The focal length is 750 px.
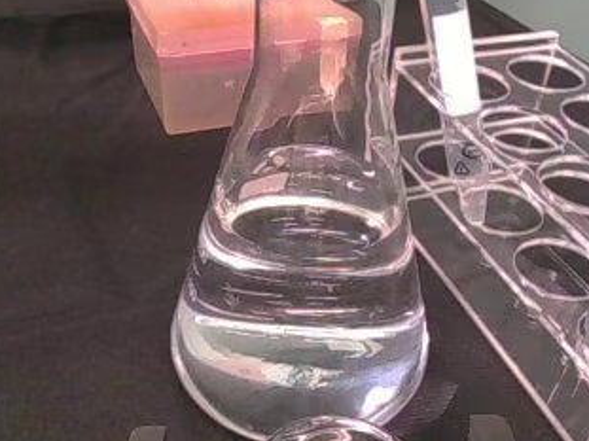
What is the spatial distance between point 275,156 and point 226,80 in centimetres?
17.5

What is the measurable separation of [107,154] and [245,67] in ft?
0.258

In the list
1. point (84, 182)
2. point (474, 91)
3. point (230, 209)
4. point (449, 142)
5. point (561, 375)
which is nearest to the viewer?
point (230, 209)

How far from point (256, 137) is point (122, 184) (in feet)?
0.506

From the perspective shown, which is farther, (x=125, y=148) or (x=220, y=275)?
(x=125, y=148)

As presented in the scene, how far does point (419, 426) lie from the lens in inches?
9.48

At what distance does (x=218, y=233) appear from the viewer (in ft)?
0.695

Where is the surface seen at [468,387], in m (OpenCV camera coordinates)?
(0.059, 0.056, 0.254)

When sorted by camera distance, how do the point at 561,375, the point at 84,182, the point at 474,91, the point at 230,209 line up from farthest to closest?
the point at 84,182 → the point at 474,91 → the point at 561,375 → the point at 230,209

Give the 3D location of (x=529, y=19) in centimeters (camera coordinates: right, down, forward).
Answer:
(32.6, -28.0, 102.5)

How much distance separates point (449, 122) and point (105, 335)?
15.0 cm

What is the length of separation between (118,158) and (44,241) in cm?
6.5

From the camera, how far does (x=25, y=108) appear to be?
384 millimetres

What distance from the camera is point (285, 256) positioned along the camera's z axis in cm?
20.6

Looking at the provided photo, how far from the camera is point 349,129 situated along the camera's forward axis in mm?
191

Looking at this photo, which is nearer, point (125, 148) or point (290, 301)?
point (290, 301)

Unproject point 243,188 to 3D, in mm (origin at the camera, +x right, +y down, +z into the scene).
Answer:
(-14, -9, 204)

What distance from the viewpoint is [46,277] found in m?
0.286

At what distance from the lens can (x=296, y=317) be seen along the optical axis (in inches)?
8.28

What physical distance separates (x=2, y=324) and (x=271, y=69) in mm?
148

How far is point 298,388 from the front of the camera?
0.711ft

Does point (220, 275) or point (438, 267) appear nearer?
point (220, 275)

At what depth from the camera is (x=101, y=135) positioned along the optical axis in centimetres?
36.6
